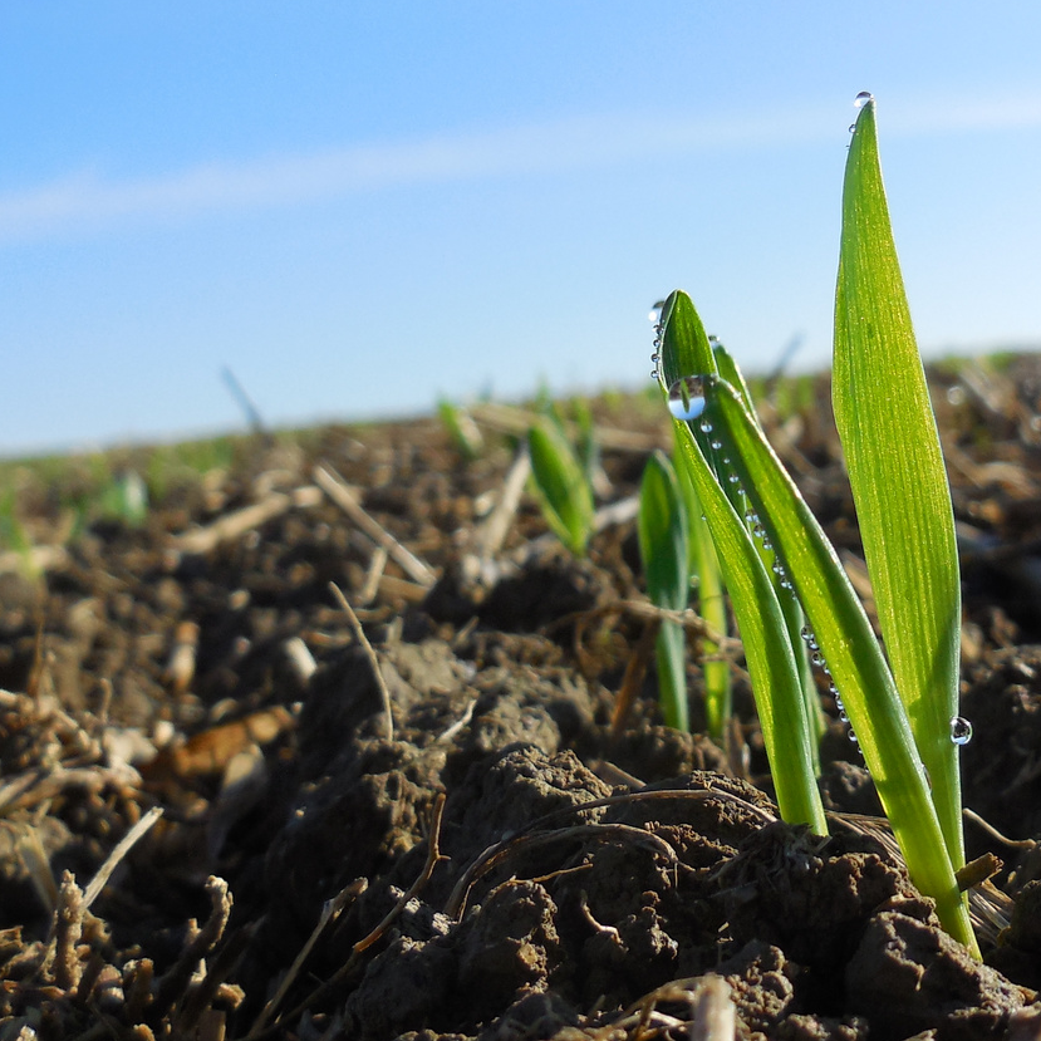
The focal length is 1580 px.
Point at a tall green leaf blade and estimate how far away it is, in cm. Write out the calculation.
Position in the image: (894, 469)
Edges: (858, 113), (952, 852)
Span in the image = √((952 − 858)² + (852 − 113)²) = 745 px
Actual span ≈ 7.3 cm
Depth = focal length × actual span / span in the image = 1580 × 7.3 / 745 = 15.5 cm
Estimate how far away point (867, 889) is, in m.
0.16
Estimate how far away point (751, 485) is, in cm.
15.3
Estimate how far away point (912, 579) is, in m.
0.16
